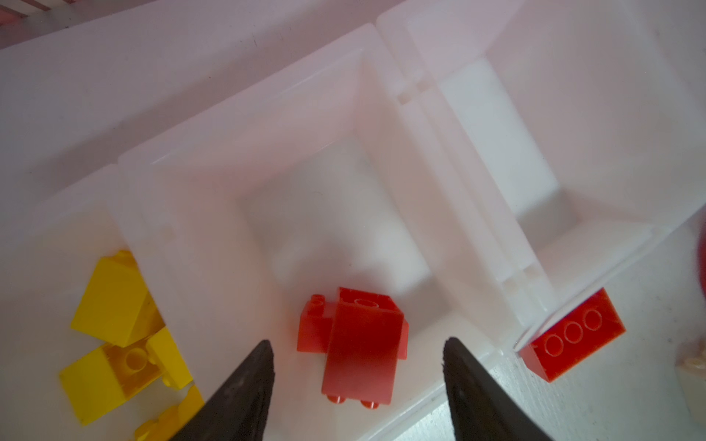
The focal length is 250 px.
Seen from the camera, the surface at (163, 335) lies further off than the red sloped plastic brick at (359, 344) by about 0.02 m.
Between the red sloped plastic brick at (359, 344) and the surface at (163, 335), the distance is 0.11 m.
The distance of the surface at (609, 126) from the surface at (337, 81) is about 0.16 m.
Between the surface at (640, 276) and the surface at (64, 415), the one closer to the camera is the surface at (64, 415).
